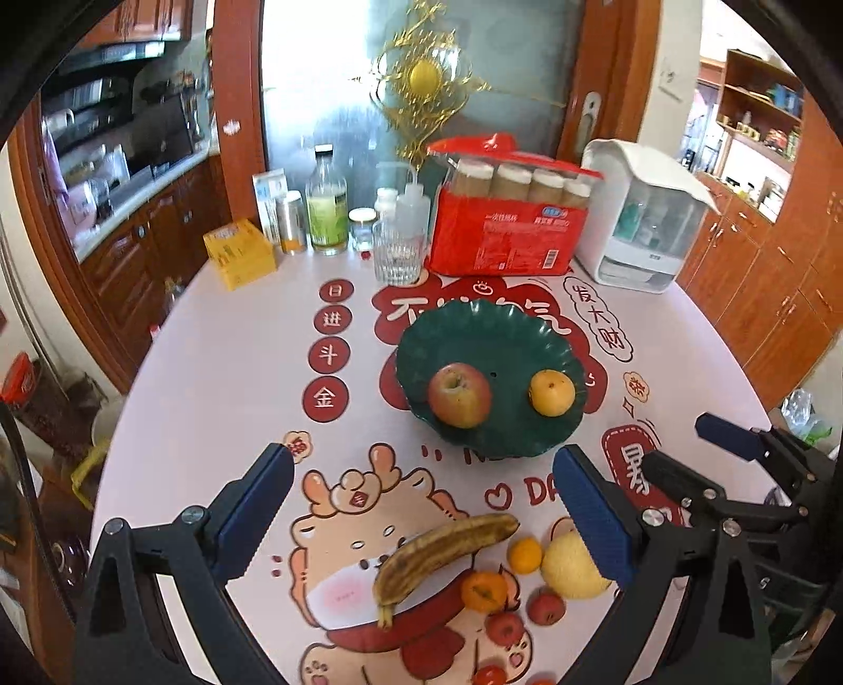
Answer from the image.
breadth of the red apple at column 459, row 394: 7cm.
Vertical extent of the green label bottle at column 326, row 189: 18cm.
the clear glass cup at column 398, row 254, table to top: 8cm.
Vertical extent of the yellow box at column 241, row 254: 5cm.
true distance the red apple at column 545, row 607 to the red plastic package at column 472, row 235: 49cm.
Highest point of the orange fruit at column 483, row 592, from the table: 4cm.
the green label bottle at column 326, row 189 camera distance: 48cm.
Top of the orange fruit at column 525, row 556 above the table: 3cm.
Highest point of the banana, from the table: 3cm.
